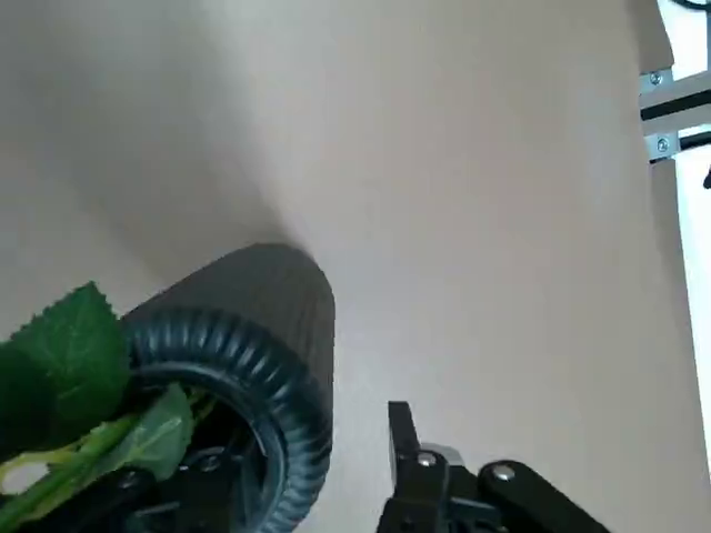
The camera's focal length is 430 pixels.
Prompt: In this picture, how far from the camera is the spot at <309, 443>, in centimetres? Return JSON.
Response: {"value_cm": 12.9}

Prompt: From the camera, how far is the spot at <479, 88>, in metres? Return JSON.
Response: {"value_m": 0.348}

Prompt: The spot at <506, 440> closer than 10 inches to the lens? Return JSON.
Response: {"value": false}

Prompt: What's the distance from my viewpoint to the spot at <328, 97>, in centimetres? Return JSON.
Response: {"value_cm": 32.3}

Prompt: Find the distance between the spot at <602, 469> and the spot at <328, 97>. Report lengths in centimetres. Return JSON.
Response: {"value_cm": 42.9}

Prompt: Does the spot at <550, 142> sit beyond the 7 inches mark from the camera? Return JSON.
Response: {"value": true}

